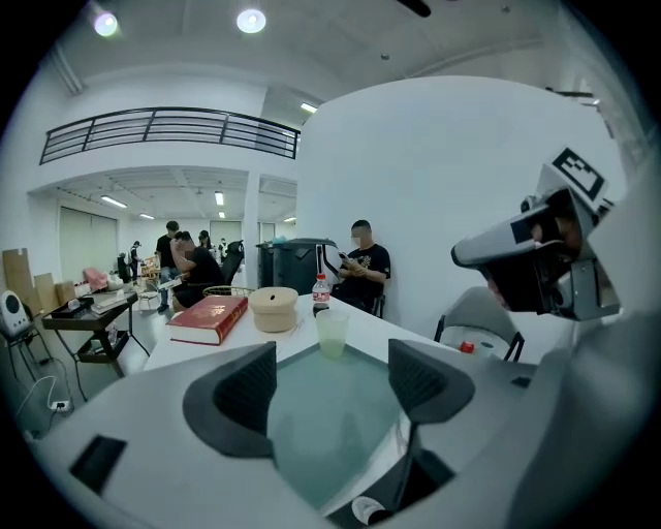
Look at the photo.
What's the spatial distance between the surface at x=275, y=190 and the surface at x=331, y=181? -> 212 centimeters
From where this photo was taken, how far away is the surface at x=369, y=238? -> 140 centimeters
In this photo, does the surface at x=275, y=190 lie less than 180 centimeters from the point the shot was taken from? -> no
distance from camera to the surface at x=331, y=181? -> 203 centimeters
Which has more distance from the camera: the surface at x=338, y=177 or the surface at x=378, y=257? -> the surface at x=338, y=177
